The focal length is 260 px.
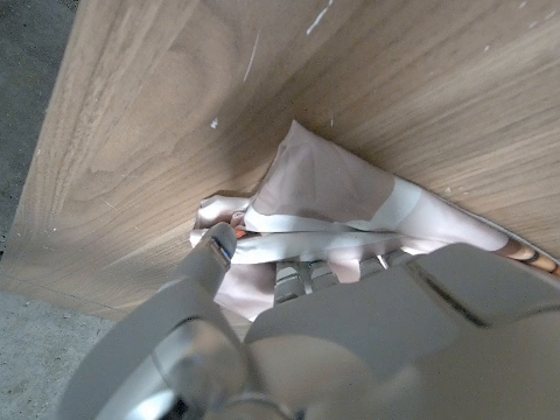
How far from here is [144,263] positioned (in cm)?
24.1

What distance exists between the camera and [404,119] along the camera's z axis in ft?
0.323

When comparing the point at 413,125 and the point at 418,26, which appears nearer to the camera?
the point at 418,26

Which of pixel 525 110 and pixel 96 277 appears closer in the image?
pixel 525 110

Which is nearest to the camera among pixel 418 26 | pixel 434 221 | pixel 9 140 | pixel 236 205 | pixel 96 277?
pixel 418 26

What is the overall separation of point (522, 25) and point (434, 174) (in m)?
0.053

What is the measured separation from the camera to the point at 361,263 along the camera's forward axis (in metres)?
0.135

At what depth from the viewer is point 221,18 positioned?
0.277ft

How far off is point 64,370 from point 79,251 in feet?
2.630

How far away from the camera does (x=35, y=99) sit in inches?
33.61

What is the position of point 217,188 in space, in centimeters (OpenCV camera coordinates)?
(-3.4, -1.1, 14.5)

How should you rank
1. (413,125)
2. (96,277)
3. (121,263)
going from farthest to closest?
(96,277) → (121,263) → (413,125)

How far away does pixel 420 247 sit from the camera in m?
0.128

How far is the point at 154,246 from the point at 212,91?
0.489 feet

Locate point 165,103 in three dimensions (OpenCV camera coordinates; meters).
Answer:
(-0.048, -0.041, 0.111)

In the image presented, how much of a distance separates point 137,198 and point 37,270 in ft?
0.805

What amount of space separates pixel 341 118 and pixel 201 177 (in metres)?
0.079

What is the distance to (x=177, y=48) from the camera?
0.094 m

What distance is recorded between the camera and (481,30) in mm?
75

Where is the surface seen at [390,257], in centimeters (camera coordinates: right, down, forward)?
(5.5, 2.2, 12.8)

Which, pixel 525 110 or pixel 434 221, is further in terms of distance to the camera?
pixel 434 221

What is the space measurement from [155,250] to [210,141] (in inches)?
5.18

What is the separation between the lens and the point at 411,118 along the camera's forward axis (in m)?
0.098
